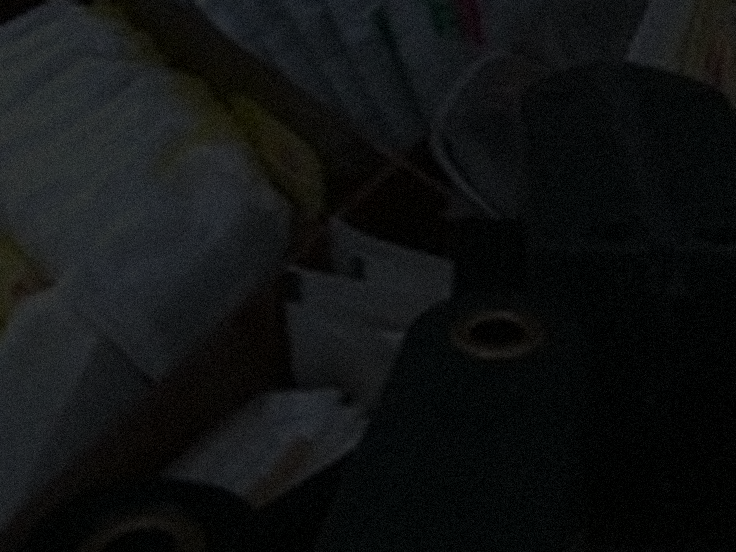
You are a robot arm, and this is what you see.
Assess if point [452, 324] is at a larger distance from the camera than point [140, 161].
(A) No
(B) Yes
A
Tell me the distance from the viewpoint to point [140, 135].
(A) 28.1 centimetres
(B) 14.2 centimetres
A
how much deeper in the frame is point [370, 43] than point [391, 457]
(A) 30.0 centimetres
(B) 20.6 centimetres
B
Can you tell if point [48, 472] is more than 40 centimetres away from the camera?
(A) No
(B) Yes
A
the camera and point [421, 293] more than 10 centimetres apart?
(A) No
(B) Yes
B
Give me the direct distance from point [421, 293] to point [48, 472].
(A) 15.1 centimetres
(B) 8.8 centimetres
B
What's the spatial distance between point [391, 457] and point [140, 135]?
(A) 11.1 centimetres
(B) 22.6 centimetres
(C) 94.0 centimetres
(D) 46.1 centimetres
B
